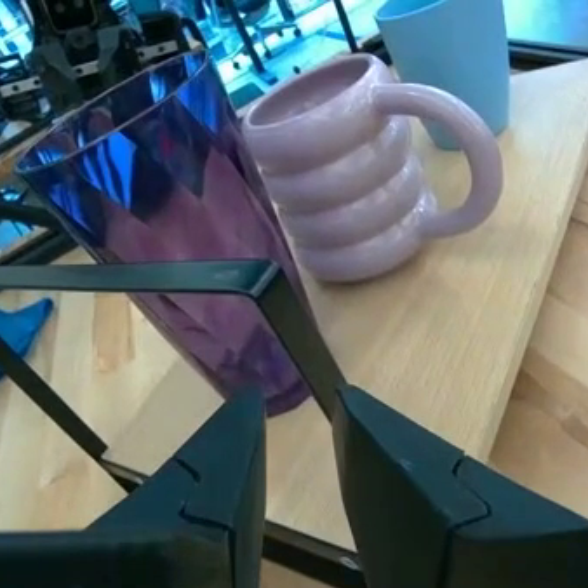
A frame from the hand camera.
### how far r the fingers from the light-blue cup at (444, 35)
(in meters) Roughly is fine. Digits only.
0.31

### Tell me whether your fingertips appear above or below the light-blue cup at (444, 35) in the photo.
Below

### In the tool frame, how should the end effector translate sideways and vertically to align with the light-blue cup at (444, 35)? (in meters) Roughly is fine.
right 0.10, up 0.09

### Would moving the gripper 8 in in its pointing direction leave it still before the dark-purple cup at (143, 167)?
No

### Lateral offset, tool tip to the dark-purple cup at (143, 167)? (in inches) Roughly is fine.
left 2

